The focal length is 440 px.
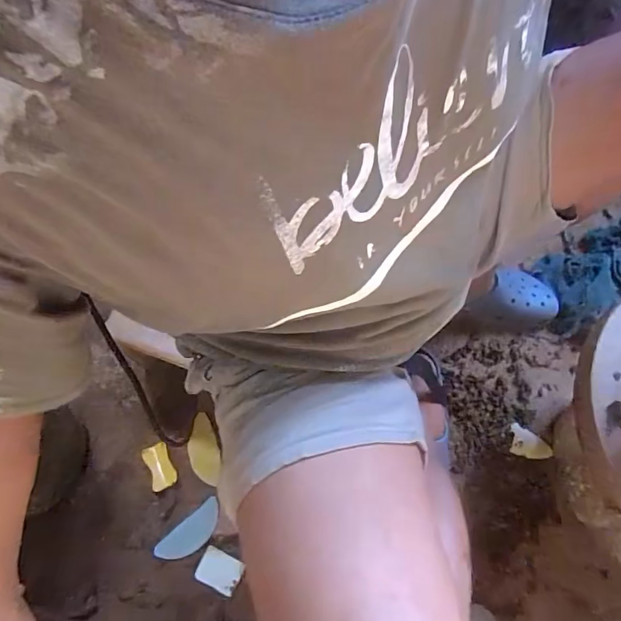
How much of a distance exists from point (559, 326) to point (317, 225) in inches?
28.68

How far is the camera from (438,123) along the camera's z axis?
9.52 inches

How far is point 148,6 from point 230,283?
13.3 centimetres

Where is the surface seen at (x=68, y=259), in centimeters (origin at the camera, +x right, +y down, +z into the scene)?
(-11.1, -2.3, 20.2)

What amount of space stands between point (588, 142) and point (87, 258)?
0.54m

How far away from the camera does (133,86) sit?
15.8 cm

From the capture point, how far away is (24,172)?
163 millimetres

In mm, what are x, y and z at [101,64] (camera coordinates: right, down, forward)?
(-71, -84, 151)

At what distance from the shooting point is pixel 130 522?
70.2 centimetres

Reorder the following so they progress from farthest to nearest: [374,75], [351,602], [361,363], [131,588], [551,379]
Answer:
[551,379] > [131,588] > [361,363] > [351,602] > [374,75]

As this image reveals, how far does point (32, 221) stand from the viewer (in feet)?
0.59

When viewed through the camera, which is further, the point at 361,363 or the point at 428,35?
the point at 361,363

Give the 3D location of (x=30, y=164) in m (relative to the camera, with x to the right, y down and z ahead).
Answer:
(-0.103, -0.053, 0.162)

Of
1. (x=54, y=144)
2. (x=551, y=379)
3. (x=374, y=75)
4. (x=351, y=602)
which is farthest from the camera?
(x=551, y=379)

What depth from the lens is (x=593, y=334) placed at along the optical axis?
1.728 feet

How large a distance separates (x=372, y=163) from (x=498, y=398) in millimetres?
645

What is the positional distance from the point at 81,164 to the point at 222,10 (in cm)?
7.6

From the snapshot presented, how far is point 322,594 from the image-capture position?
287mm

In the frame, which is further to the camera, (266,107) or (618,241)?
(618,241)

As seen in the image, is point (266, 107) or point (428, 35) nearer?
point (266, 107)

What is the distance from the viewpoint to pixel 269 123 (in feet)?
0.60

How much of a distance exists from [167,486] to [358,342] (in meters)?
0.48

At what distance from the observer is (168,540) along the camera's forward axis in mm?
673
